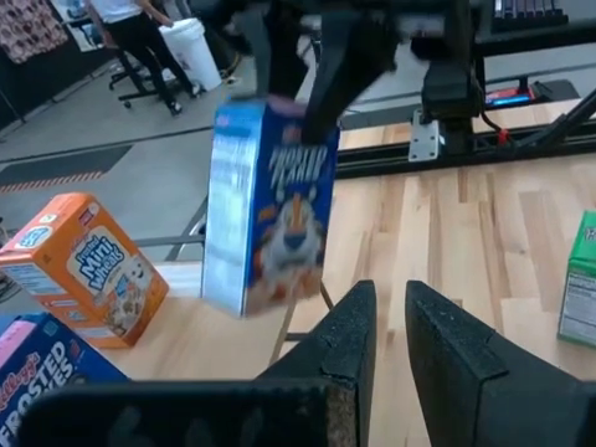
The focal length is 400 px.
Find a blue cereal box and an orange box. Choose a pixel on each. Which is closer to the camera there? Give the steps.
Blue cereal box: at (271, 173), depth ~ 23.3 cm
Orange box: at (72, 260), depth ~ 30.9 cm
Depths: 23.3 < 30.9
Closer: blue cereal box
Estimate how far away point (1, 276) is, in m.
2.303
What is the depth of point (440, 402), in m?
0.077
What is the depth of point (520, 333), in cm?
43.7
